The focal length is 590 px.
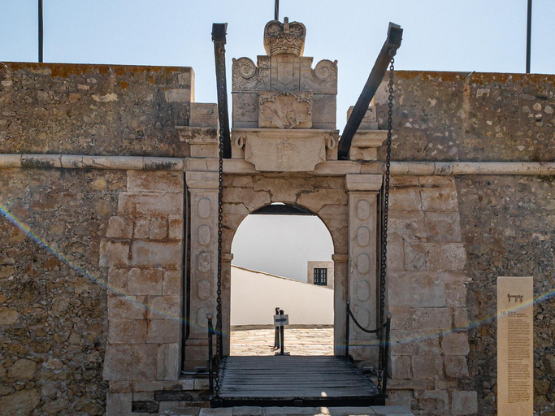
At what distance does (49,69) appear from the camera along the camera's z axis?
19.9 ft

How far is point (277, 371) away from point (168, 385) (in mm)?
1046

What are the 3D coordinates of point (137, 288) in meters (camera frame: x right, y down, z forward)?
(-1.36, 0.79, 5.81)

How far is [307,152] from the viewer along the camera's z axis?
5981mm

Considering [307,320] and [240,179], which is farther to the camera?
[307,320]

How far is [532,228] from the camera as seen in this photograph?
20.2 feet

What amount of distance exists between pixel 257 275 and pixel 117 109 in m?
7.78

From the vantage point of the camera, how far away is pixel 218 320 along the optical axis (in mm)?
4960

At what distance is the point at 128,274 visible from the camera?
5832 millimetres

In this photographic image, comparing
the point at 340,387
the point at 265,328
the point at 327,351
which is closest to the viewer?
the point at 340,387

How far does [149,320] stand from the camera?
5767mm

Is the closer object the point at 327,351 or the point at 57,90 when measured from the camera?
the point at 57,90

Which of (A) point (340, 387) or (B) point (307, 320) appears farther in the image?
(B) point (307, 320)

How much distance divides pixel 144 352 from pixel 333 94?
3.18 metres

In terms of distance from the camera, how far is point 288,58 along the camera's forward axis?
239 inches

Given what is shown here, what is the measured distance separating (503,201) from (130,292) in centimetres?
391

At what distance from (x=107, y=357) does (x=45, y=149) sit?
2165 mm

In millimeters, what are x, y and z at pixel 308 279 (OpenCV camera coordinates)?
(976, 2270, 18723)

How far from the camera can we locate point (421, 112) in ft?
20.4

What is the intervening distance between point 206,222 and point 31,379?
89.2 inches

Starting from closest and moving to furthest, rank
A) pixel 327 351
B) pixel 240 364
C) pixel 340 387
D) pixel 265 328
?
pixel 340 387
pixel 240 364
pixel 327 351
pixel 265 328

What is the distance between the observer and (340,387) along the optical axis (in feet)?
16.6

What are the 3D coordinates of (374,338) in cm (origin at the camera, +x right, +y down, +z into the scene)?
(99, 133, 605)
